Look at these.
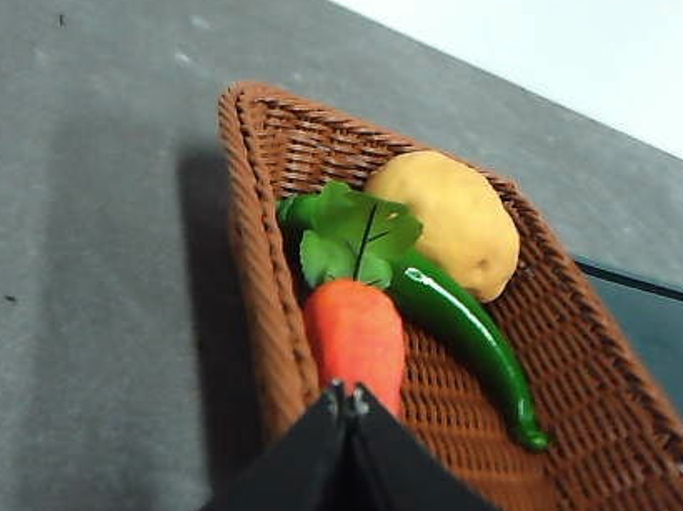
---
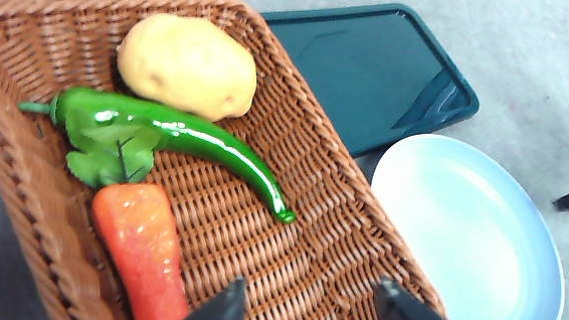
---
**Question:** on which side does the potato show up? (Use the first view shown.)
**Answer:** Right.

